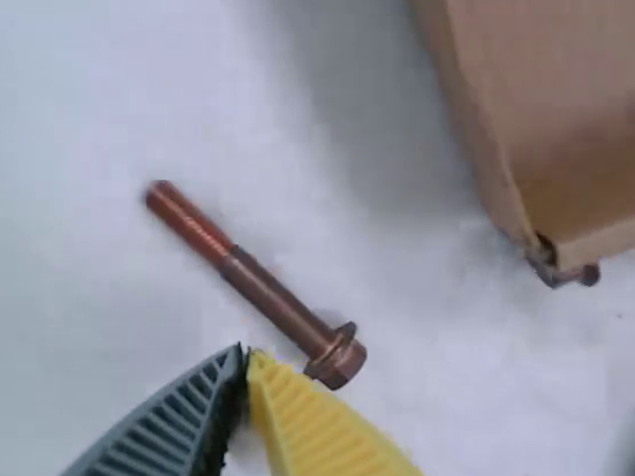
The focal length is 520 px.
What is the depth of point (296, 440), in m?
0.100
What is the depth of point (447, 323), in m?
0.144
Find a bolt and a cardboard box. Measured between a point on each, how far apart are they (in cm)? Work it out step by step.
Bolt: pixel (241, 278), depth ~ 13.9 cm
Cardboard box: pixel (530, 111), depth ~ 12.6 cm
Difference across the image ~ 8.1 cm
Depth difference = 13.9 - 12.6 = 1.3 cm
Straight-line distance = sqrt(difference across the image**2 + depth difference**2) = sqrt(8.1**2 + 1.3**2) = 8.2 cm
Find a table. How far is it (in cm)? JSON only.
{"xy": [32, 123], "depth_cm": 13.6}
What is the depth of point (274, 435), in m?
0.104
